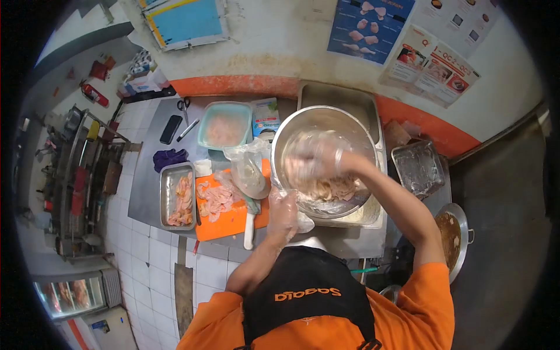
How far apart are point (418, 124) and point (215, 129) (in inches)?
39.24

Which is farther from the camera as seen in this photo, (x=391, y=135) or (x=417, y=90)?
(x=391, y=135)

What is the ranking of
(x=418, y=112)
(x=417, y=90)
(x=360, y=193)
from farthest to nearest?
1. (x=418, y=112)
2. (x=417, y=90)
3. (x=360, y=193)

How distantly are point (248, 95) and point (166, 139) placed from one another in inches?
17.76

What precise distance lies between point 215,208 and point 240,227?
11.6 centimetres

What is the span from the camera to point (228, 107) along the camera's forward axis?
2.149 ft

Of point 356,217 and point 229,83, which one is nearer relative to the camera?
point 356,217

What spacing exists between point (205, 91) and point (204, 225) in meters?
0.599

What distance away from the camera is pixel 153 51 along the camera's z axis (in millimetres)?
449

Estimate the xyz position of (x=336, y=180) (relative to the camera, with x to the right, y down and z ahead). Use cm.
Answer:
(11.3, 1.0, 38.4)

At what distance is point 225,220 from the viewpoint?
624 mm

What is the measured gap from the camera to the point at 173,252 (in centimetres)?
136.8

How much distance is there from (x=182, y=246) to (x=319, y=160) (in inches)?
63.79

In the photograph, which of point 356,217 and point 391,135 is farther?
point 391,135

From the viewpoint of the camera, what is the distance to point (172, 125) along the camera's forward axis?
72.1 cm

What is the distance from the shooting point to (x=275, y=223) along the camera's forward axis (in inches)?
13.00

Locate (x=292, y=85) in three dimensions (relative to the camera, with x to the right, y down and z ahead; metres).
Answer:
(0.028, -0.368, 0.657)

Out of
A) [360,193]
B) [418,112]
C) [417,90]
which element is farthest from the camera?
[418,112]

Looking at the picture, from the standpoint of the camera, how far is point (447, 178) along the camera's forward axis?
88.7 cm

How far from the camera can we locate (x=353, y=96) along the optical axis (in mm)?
637

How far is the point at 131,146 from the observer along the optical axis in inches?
64.83

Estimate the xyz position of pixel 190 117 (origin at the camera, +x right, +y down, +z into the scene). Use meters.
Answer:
(-0.449, -0.279, 0.729)

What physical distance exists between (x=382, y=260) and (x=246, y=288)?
728mm
